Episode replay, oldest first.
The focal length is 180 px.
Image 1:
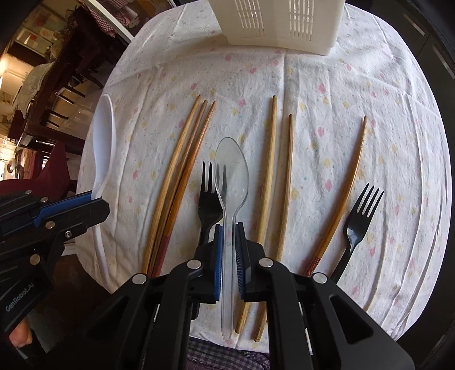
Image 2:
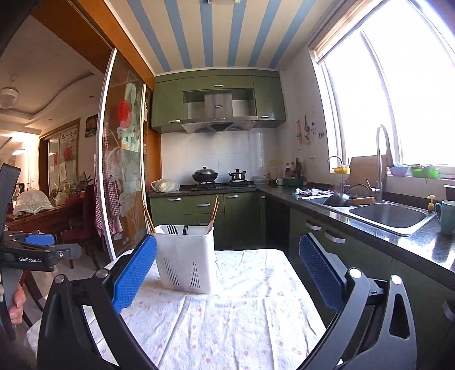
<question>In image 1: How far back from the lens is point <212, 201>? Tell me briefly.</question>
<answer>Point <212, 201> sits about 158 millimetres away.</answer>
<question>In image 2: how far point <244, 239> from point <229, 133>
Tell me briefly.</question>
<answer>Close to 1491 millimetres.</answer>
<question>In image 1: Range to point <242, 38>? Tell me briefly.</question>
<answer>Around 156 millimetres.</answer>
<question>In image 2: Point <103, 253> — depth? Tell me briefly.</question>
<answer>The camera is 1873 millimetres from point <103, 253>.</answer>
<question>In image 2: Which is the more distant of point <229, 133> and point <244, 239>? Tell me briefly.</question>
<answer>My answer is point <229, 133>.</answer>
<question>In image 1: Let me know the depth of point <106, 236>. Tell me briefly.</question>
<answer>Approximately 194 millimetres.</answer>
